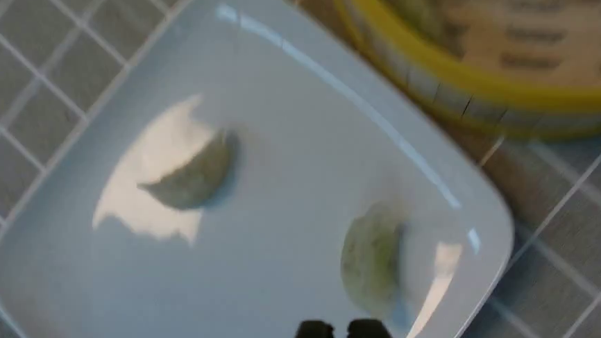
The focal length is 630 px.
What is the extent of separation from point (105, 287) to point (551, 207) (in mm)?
260

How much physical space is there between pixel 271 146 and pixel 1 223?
0.565ft

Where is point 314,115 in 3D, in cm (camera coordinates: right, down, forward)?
(0.8, -3.1, 36.2)

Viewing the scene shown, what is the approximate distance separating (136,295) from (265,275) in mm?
77

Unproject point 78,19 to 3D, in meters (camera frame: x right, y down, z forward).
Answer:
(-0.134, -0.090, 0.393)

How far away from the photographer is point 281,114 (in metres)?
0.365

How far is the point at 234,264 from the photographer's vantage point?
0.362m

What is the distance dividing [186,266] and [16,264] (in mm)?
100

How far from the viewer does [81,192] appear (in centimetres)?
37.7

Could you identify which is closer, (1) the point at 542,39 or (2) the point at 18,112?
(1) the point at 542,39

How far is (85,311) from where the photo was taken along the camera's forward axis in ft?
1.216

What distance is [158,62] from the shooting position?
0.368 meters

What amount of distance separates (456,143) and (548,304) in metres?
0.103

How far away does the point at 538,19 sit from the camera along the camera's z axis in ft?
1.074

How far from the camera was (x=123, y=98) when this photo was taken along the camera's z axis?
14.56 inches

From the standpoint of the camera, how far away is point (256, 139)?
1.203ft

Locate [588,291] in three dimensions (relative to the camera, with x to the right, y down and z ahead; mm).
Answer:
(159, 68, 340)

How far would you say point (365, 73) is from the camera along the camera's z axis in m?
0.349
